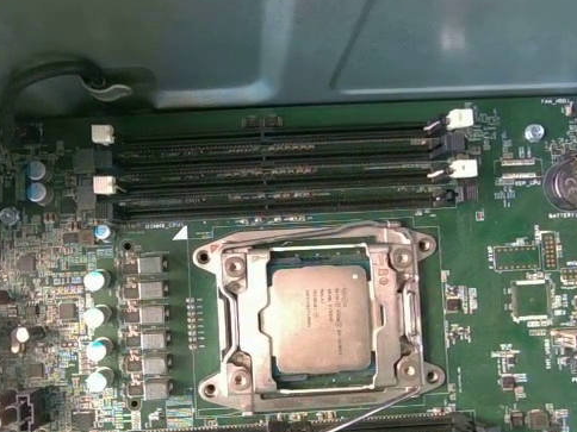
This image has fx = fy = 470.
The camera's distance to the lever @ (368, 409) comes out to 19 centimetres.
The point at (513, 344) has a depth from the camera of 20 centimetres.
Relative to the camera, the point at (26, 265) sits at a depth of 19 centimetres.
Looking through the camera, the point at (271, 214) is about 20 centimetres away.
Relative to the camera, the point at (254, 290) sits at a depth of 19 centimetres.
